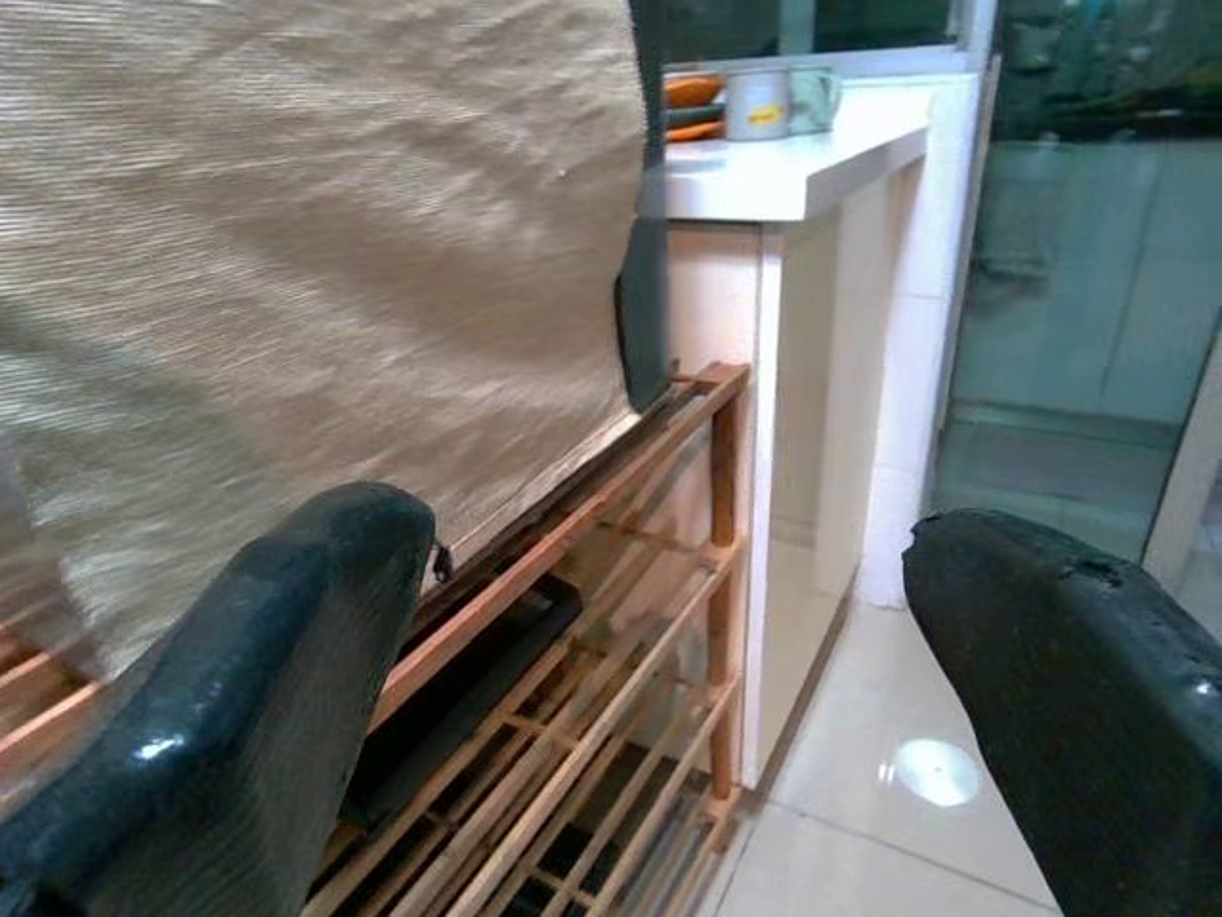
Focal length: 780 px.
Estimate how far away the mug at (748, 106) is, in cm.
91.2
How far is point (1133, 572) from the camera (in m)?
0.074
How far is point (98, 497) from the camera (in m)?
0.246
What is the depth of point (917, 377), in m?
1.078
